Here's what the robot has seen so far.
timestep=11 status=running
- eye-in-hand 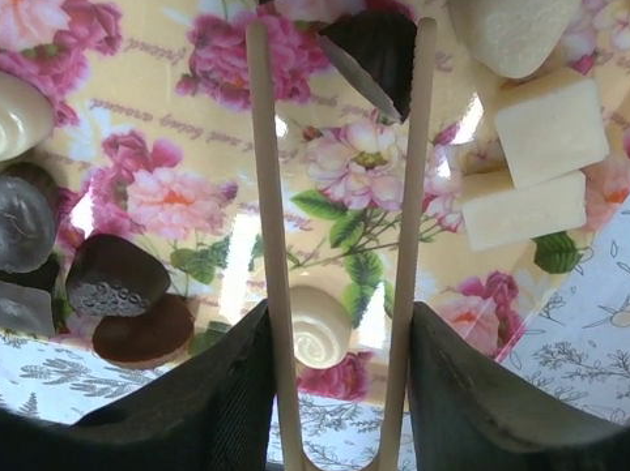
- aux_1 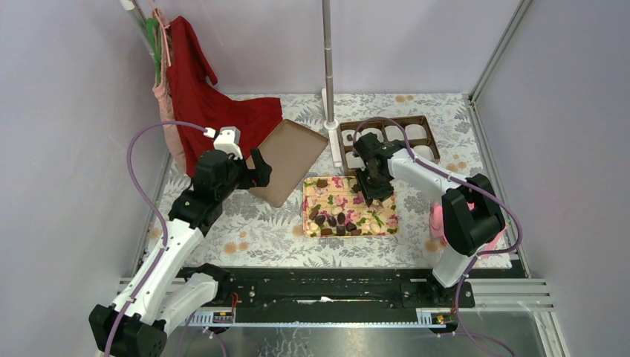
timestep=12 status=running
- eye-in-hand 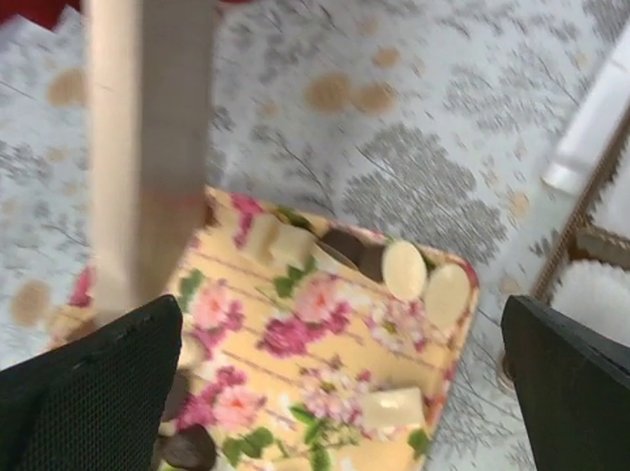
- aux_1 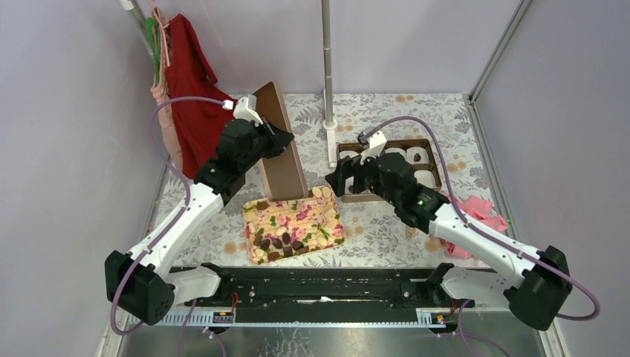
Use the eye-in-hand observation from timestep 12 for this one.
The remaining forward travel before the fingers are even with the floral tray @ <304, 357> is 4 inches.
